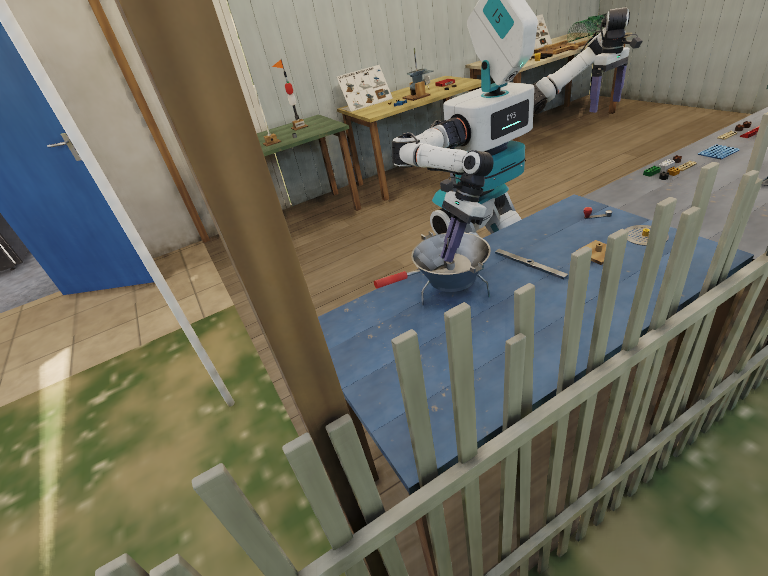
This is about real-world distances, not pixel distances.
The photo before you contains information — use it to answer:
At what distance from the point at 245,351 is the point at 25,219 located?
192.7 cm

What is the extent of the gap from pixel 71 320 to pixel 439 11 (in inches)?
156.43

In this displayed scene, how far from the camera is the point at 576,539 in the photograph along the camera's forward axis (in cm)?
138.9

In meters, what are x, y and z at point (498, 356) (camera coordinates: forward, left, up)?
(1.026, -0.277, -0.166)

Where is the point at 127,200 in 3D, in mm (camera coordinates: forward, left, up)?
(3297, 1998, 682)

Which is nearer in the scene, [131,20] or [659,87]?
[131,20]

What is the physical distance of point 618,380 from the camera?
0.916 meters

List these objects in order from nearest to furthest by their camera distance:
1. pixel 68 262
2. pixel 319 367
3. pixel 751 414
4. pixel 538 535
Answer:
pixel 319 367 → pixel 538 535 → pixel 751 414 → pixel 68 262

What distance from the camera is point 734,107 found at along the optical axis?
4.080 metres

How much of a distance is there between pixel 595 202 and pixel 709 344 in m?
0.644

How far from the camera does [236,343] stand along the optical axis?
250.2 cm

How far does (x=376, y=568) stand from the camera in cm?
83.5

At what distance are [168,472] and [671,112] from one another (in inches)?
209.81

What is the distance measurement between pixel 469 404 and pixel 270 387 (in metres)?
1.717

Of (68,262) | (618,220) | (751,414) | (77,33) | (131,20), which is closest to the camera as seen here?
(131,20)

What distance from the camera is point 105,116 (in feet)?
9.832

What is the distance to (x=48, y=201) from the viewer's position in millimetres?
2832

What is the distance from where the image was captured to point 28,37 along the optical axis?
8.637ft

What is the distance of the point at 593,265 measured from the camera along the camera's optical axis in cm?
124.9

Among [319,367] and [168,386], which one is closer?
[319,367]

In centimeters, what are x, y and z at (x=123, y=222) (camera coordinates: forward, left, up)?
(150.9, 92.9, 23.3)

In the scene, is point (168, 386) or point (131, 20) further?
point (168, 386)

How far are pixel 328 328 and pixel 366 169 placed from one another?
10.733 feet
